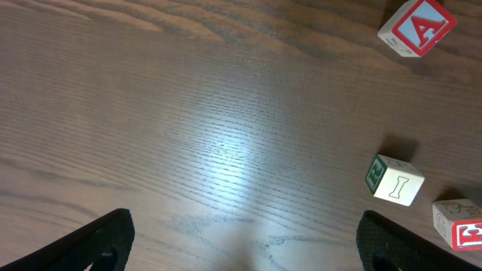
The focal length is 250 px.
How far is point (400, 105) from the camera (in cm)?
21.0
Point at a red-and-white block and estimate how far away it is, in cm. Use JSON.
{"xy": [420, 22], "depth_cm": 16.5}
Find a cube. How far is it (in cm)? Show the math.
Location: (394, 180)
Opposite edges: (388, 200), (400, 161)
Size in pixels = sqrt((400 - 388)^2 + (200 - 161)^2) = 41 px
True size ≈ 3.6 cm
Distance = focal length * true size / size in pixels = 250 * 3.6 / 41 = 22.0 cm
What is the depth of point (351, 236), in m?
0.258
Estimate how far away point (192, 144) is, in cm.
25.9
